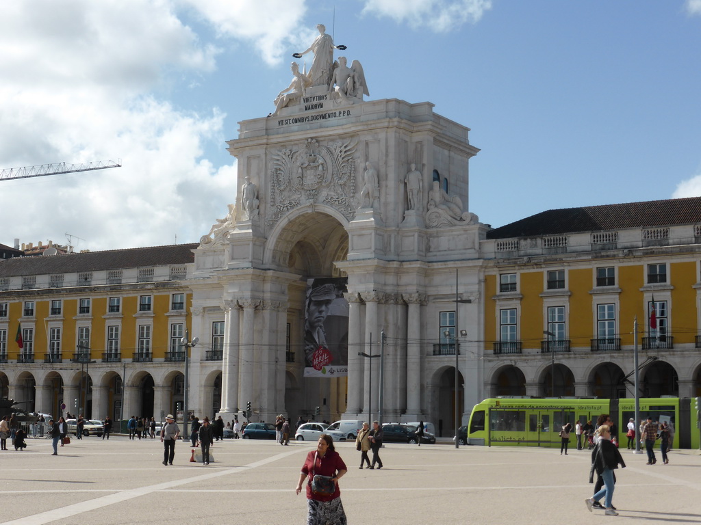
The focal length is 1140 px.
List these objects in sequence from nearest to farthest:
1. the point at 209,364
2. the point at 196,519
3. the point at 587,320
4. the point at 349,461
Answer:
the point at 196,519 → the point at 349,461 → the point at 587,320 → the point at 209,364

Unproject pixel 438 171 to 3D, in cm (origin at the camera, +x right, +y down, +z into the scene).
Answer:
(574, -596, 7412)

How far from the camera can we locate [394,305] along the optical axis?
71.4m

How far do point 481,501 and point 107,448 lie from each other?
3083 cm

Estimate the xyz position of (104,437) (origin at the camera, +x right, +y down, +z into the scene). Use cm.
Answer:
(-1507, 1075, 6956)

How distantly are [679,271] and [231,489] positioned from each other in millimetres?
42595

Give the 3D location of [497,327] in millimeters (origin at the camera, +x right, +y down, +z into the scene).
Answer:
(8984, 4000, 69500)

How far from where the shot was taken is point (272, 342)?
2992 inches

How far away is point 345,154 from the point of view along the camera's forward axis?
7375cm

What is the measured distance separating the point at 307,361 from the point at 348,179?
1254 centimetres

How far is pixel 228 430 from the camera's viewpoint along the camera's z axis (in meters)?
69.8

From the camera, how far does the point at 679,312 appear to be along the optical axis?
208 feet

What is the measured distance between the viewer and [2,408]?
64000 millimetres

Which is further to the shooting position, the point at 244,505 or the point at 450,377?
the point at 450,377

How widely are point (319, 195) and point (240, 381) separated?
13.4 meters

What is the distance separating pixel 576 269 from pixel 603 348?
16.3 feet

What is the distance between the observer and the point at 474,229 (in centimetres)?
7056

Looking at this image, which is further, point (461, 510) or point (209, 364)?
point (209, 364)

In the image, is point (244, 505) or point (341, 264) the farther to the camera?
point (341, 264)

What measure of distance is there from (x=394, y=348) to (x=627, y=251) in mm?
15558

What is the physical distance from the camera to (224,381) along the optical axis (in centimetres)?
7644

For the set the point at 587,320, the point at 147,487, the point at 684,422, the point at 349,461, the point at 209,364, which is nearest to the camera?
the point at 147,487

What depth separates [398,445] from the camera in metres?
58.6
